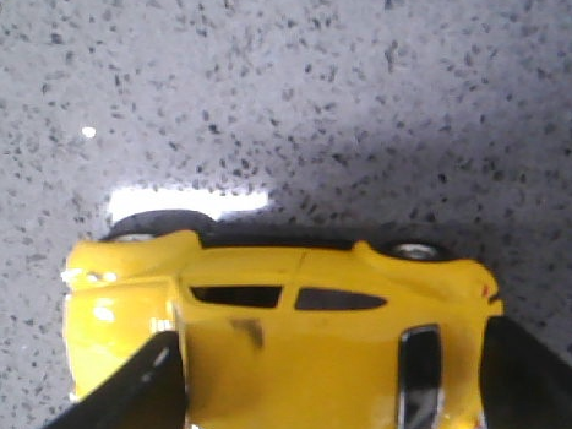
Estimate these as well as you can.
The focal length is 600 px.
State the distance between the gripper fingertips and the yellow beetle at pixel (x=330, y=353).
0.008m

